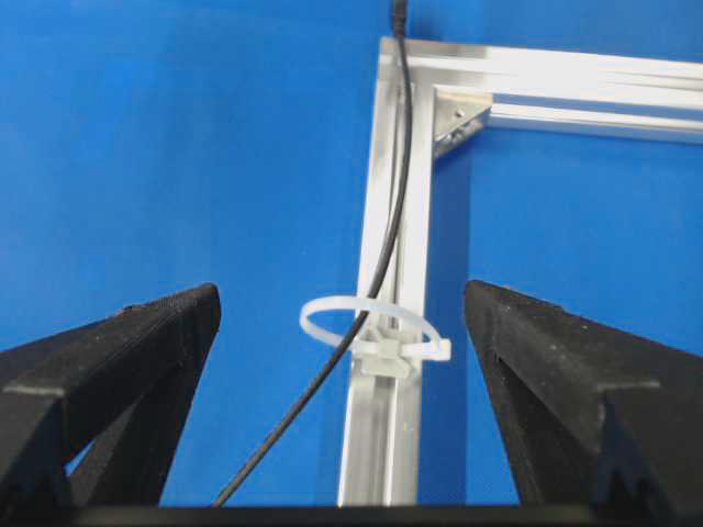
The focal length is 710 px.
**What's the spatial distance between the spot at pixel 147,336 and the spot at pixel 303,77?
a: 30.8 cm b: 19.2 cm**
a

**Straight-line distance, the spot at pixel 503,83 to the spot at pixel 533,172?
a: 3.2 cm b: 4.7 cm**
b

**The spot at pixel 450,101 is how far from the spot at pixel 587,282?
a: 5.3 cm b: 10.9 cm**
b

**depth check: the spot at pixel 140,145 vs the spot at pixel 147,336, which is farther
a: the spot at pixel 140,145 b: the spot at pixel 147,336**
a

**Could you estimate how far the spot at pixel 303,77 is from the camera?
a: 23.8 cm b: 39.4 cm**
b

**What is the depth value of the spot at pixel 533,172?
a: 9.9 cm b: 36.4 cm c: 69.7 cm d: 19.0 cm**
b

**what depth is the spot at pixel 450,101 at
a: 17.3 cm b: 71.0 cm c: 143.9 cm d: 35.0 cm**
d

